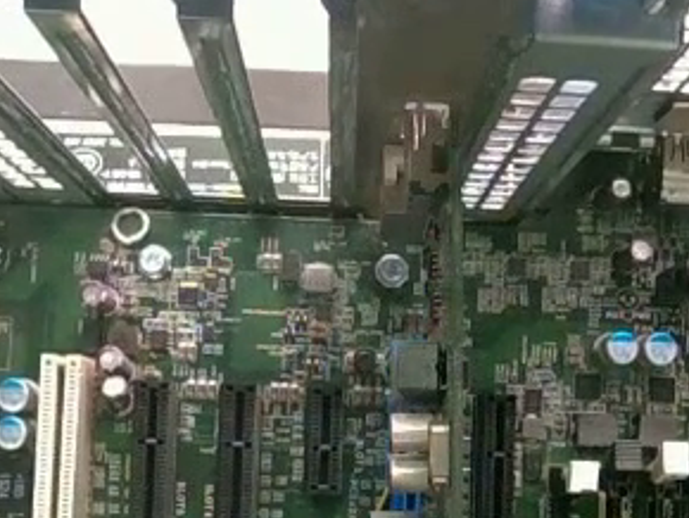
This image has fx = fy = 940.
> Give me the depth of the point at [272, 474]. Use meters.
about 0.224 meters
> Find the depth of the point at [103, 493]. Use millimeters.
about 222 millimeters
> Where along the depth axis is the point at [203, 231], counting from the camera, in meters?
about 0.235 meters
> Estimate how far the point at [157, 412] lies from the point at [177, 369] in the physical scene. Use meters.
about 0.012 meters
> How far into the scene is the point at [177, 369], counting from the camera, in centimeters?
about 22.8 centimeters
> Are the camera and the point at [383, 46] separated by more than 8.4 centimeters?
yes
